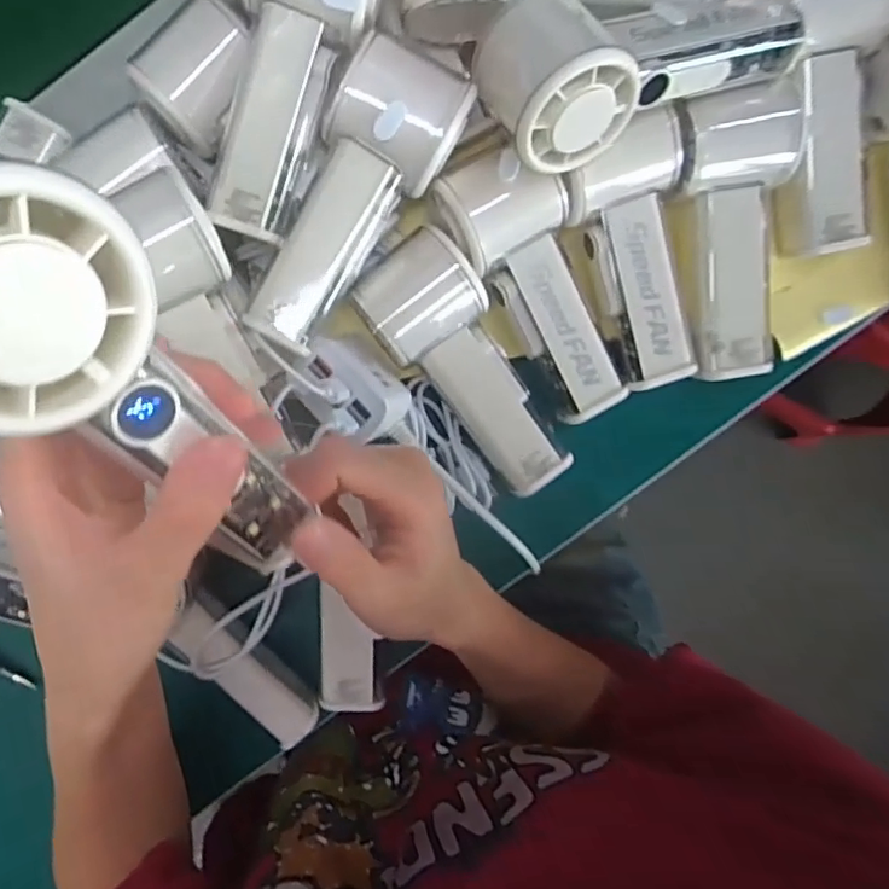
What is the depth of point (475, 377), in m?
0.34
